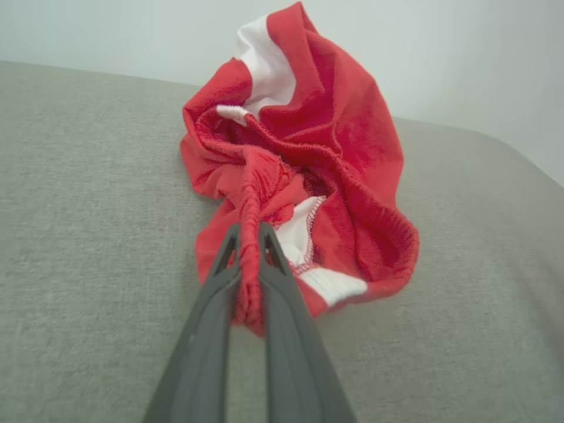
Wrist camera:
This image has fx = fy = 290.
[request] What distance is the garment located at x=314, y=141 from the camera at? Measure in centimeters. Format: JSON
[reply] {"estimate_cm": 17.5}
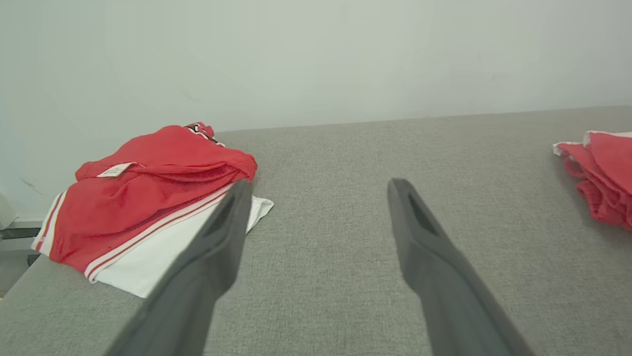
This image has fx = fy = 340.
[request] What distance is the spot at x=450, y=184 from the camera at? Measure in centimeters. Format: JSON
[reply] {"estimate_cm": 33.6}
